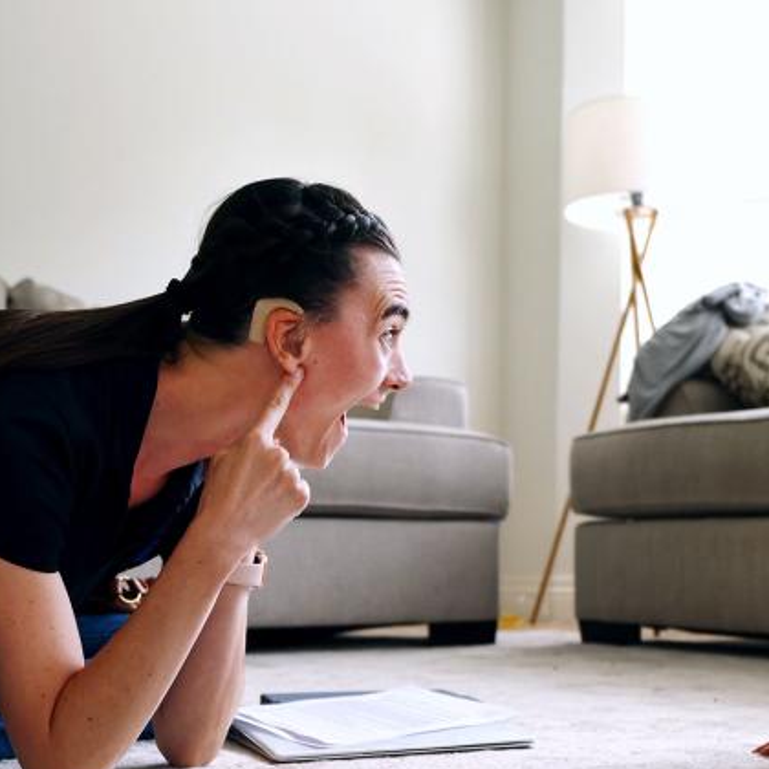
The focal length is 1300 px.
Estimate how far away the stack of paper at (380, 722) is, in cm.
145.3
